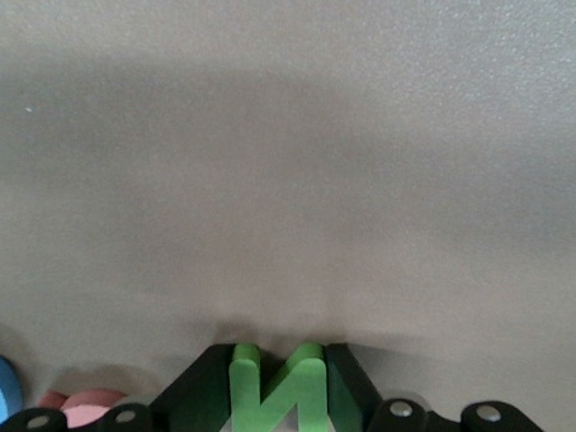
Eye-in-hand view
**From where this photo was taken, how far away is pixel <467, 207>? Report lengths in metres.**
0.140 metres

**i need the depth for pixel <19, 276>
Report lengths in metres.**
0.152 metres

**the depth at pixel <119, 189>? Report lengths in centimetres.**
14.3 centimetres

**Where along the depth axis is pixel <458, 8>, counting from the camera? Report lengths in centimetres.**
12.6 centimetres

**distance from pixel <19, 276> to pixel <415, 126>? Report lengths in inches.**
4.9 inches

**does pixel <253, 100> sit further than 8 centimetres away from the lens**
yes

